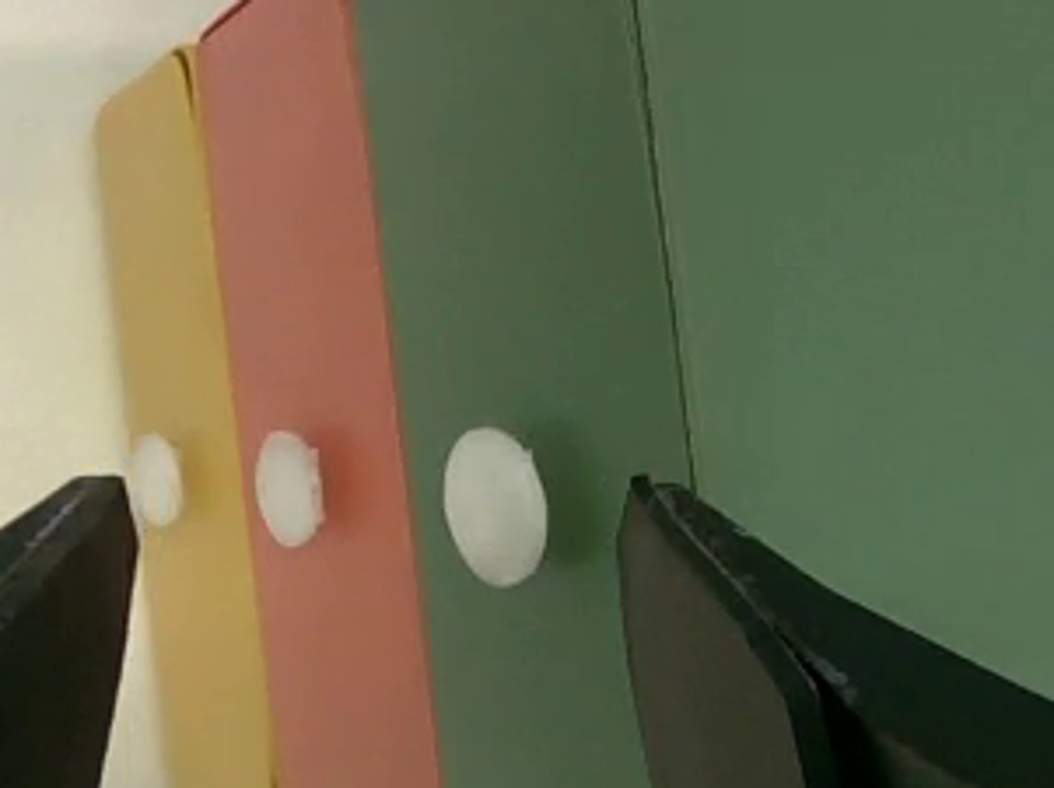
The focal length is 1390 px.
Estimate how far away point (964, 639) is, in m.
0.184
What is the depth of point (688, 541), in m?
0.119
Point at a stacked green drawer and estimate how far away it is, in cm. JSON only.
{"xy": [1013, 253], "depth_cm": 19.4}
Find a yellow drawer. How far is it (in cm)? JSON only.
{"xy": [180, 639], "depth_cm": 33.3}
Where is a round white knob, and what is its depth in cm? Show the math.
Location: (495, 502)
Endpoints: (495, 429), (495, 586)
Size in the image = 586 − 429 = 157 px
Physical size ≈ 2.2 cm
Distance = focal length × physical size ÷ size in the image = 1390 × 2.2 ÷ 157 = 19.5 cm
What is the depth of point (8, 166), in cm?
34.2
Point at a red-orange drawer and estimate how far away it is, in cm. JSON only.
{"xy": [330, 674], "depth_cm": 25.6}
